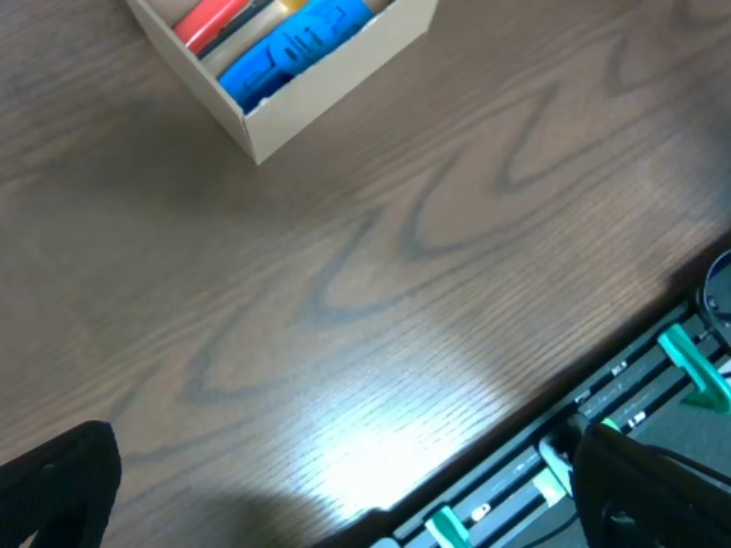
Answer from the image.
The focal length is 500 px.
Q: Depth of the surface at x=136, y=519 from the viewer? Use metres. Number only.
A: 0.366
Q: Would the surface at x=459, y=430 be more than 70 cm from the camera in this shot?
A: no
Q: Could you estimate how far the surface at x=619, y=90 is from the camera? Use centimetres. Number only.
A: 44.6
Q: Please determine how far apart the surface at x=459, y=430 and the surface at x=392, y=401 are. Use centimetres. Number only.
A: 5.9
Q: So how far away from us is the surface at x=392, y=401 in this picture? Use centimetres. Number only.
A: 39.5
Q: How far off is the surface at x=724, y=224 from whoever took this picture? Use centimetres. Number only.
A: 44.2
